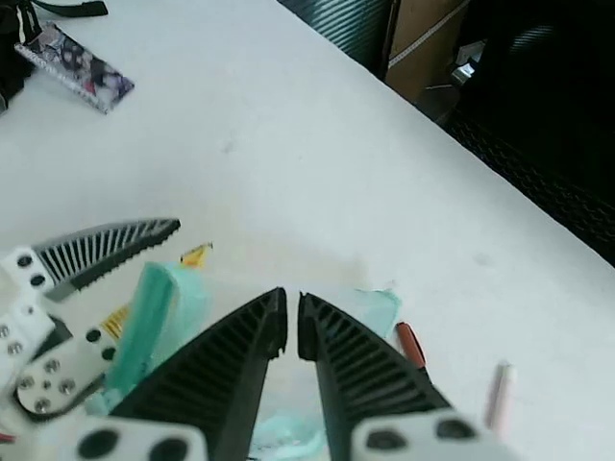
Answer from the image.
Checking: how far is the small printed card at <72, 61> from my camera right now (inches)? 17.0 in
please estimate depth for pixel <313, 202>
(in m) 0.426 m
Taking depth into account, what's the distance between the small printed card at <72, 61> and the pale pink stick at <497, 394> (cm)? 50.3 cm
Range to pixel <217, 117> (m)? 0.459 m
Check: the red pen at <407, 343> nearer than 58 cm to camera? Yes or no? yes
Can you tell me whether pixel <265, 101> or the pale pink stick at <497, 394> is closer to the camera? the pale pink stick at <497, 394>
